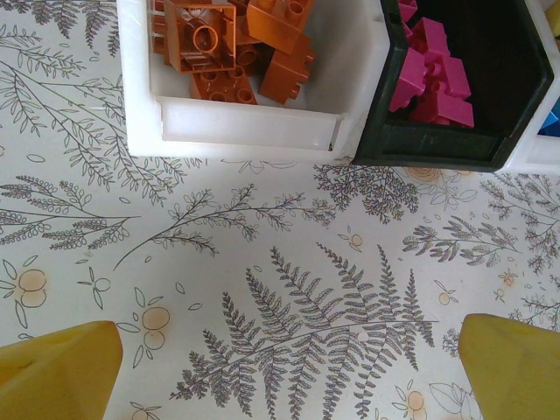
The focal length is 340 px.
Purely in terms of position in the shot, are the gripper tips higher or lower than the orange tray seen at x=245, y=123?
In the shot, the gripper tips appear lower than the orange tray seen at x=245, y=123.
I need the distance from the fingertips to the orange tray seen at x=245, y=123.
About 4.1 in from the orange tray seen at x=245, y=123.
